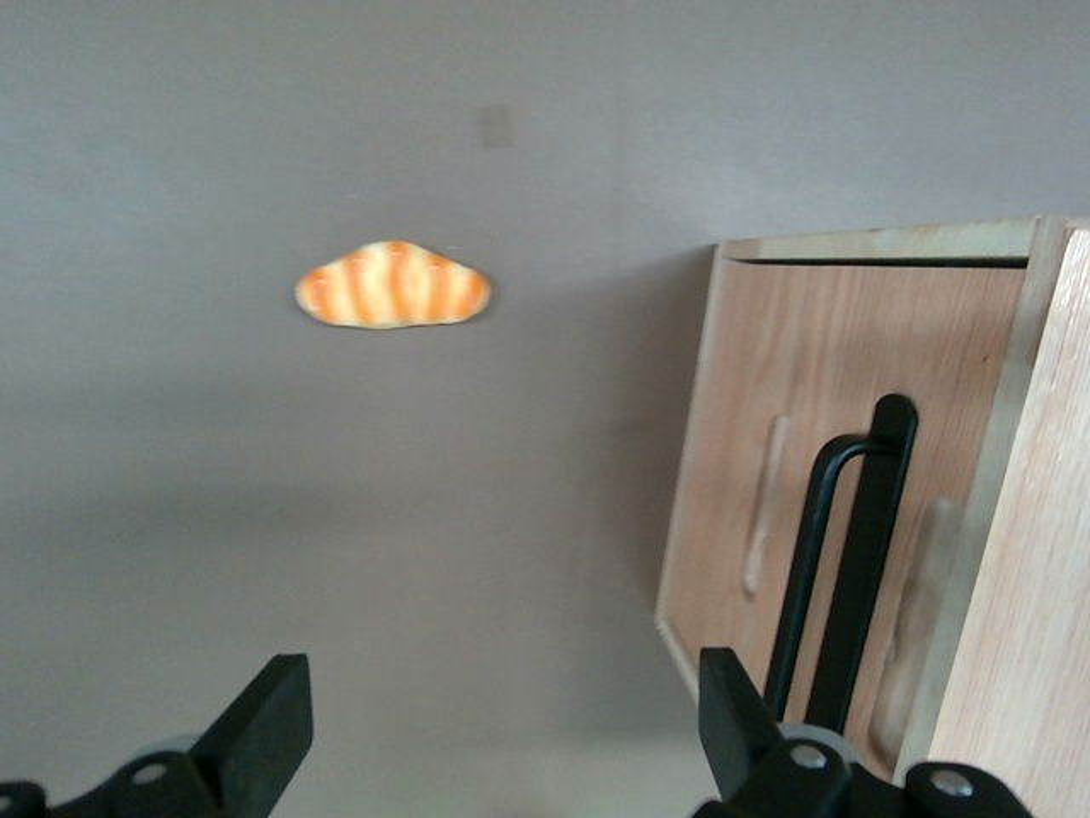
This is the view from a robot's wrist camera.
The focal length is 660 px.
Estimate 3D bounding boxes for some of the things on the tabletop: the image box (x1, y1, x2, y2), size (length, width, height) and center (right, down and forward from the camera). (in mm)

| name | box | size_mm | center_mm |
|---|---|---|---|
| orange striped croissant | [296, 242, 490, 329] | [135, 58, 36] | [-110, -92, 491] |

